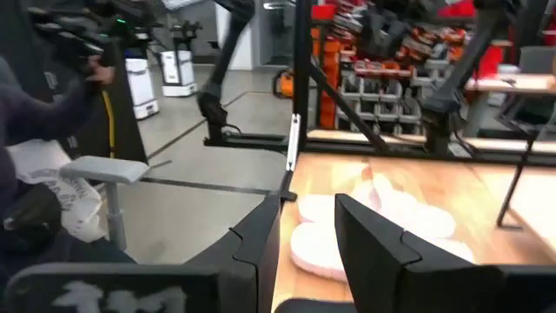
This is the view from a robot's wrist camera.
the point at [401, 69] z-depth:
2.14 meters
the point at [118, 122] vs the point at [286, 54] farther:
the point at [286, 54]
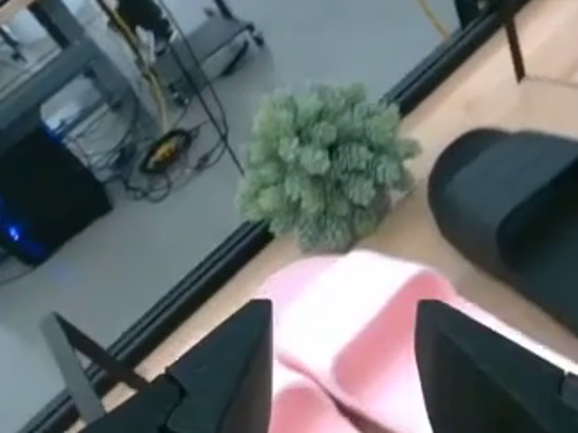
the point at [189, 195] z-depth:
2.40 meters
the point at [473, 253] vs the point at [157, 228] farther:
the point at [157, 228]
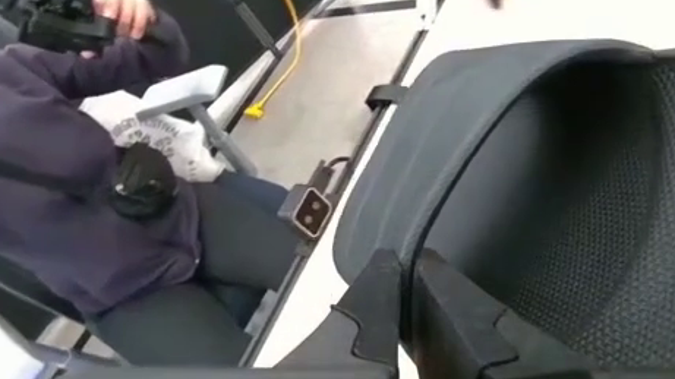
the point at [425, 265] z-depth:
0.09 meters
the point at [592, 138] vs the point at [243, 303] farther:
the point at [243, 303]
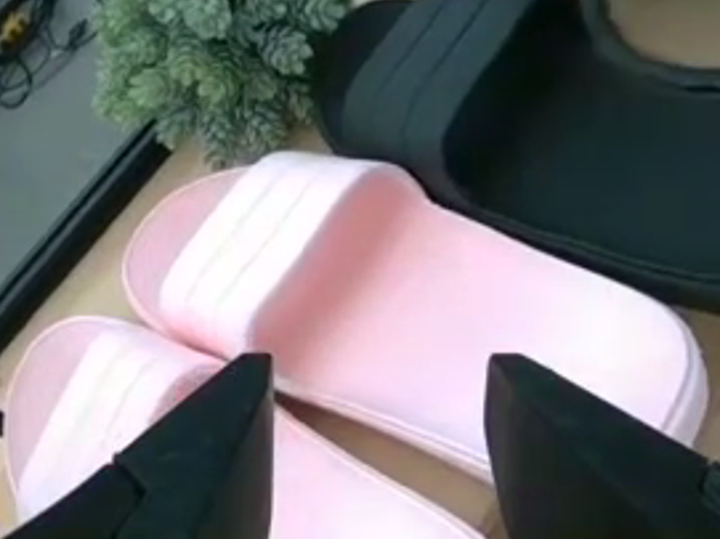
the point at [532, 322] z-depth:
0.30 meters
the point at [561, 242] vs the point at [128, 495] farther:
the point at [561, 242]
